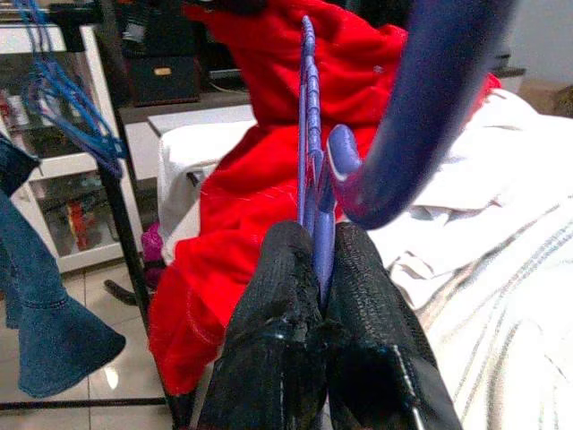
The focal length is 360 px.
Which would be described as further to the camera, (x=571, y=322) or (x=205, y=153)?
(x=205, y=153)

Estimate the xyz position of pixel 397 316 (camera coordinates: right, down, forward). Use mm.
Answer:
(19, 18, 61)

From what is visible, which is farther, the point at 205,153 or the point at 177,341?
the point at 205,153

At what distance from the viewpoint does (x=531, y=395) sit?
173 millimetres

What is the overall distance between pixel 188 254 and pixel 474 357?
19.6 centimetres

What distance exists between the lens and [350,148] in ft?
0.212

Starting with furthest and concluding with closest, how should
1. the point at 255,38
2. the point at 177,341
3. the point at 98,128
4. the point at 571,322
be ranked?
the point at 98,128
the point at 177,341
the point at 255,38
the point at 571,322

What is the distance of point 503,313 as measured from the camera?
0.207 m

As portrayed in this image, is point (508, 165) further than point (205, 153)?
No

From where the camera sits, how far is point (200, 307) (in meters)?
0.292

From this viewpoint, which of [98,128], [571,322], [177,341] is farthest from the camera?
[98,128]

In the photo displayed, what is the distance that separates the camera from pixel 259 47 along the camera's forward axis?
269 mm

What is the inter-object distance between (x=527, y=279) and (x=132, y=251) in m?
0.577

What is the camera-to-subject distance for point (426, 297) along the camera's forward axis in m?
0.217

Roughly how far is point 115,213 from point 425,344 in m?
0.612

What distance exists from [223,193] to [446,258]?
0.629 ft

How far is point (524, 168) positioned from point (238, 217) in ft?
0.690

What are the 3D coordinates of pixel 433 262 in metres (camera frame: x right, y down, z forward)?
(0.093, 0.033, 0.226)

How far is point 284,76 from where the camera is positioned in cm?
27.8

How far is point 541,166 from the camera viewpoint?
24.9 cm

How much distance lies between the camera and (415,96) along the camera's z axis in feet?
0.141

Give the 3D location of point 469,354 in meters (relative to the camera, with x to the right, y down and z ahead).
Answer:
(0.099, 0.077, 0.195)

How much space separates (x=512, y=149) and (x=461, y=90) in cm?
25.7
